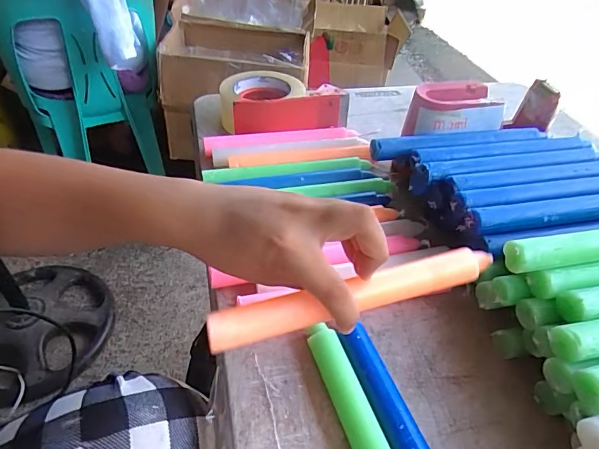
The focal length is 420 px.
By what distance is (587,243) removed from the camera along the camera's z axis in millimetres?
311

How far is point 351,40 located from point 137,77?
2.512 feet

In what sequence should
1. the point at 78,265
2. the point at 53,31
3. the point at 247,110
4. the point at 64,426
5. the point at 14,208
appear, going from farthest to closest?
1. the point at 78,265
2. the point at 53,31
3. the point at 247,110
4. the point at 14,208
5. the point at 64,426

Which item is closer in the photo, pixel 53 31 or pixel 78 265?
pixel 53 31

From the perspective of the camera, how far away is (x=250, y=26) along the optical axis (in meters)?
1.244

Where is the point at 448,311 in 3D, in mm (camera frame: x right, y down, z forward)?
(132, 77, 372)

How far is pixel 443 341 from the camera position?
0.349 meters

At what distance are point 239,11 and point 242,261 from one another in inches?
50.93

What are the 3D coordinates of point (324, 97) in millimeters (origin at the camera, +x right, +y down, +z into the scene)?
(32, -164, 536)

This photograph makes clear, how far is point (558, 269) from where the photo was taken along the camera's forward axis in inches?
12.00

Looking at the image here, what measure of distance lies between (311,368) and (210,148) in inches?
11.62

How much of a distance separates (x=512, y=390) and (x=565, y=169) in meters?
0.228

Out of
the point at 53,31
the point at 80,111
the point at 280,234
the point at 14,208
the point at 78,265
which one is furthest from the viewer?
the point at 78,265

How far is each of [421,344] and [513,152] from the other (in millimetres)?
230

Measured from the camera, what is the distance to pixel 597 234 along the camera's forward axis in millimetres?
315

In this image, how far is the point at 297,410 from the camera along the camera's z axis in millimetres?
298

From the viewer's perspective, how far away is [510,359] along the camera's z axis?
1.101 ft

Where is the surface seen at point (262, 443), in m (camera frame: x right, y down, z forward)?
(-0.026, 0.149, 0.281)

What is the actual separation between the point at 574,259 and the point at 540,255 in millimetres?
37

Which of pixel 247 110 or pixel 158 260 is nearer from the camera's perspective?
pixel 247 110

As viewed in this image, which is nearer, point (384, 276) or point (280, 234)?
point (280, 234)

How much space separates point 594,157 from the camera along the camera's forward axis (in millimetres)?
437

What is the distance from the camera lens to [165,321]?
1.165m
